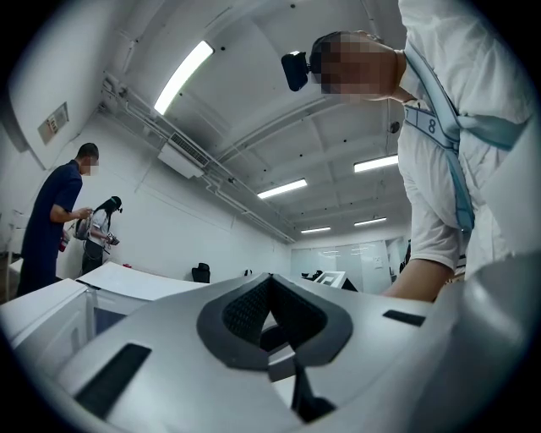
Operator: Quick one: depth of pixel x=370, y=256 in m? Roughly is fine.
Robot: 4.3
Operator: Quick one: depth of pixel x=276, y=248 in m? Roughly is fine.
Robot: 5.5
Operator: Quick one: depth of pixel x=161, y=136 in m? Roughly is fine.
Robot: 1.8
Operator: Quick one: depth of pixel x=374, y=187 in m? Roughly is fine.
Robot: 3.5
